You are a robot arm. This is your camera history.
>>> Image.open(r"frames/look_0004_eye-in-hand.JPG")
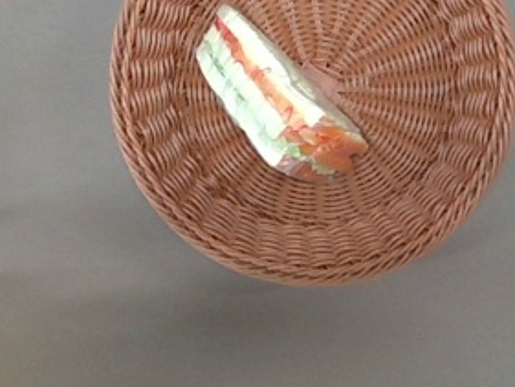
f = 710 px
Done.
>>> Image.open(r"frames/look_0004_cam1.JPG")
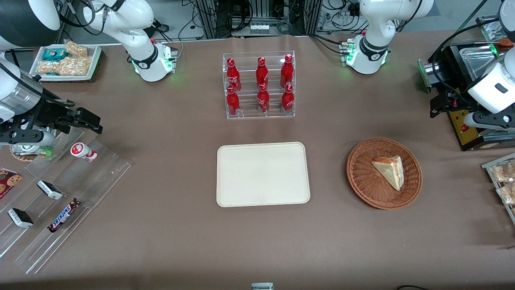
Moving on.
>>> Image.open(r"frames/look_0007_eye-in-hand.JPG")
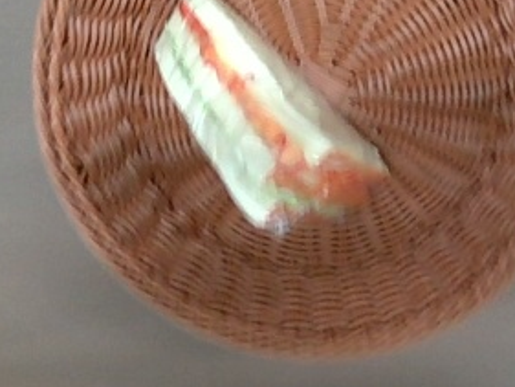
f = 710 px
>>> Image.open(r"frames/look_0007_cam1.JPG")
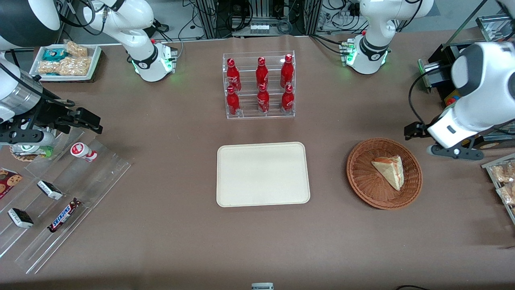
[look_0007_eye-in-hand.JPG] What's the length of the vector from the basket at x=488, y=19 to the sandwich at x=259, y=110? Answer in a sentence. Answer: The basket at x=488, y=19 and the sandwich at x=259, y=110 sit about 15.6cm from each other.
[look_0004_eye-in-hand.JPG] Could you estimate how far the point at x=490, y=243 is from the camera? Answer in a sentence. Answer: Seen from the camera, the point at x=490, y=243 lies at a depth of 58.0cm.
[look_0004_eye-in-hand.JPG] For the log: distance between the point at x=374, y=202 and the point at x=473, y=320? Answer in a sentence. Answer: The point at x=374, y=202 and the point at x=473, y=320 sit about 13.9cm from each other.
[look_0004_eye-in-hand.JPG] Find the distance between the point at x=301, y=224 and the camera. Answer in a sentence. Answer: In camera coordinates, the point at x=301, y=224 has a depth of 57.2cm.
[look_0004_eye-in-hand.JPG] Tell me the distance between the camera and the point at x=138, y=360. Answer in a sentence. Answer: The estimated depth of the point at x=138, y=360 from the camera is 62.9cm.
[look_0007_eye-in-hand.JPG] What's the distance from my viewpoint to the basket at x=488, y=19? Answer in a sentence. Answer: The basket at x=488, y=19 has a depth from the camera of 39.0cm.
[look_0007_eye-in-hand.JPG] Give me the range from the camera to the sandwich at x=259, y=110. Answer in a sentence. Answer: The depth of the sandwich at x=259, y=110 is 32.4cm.
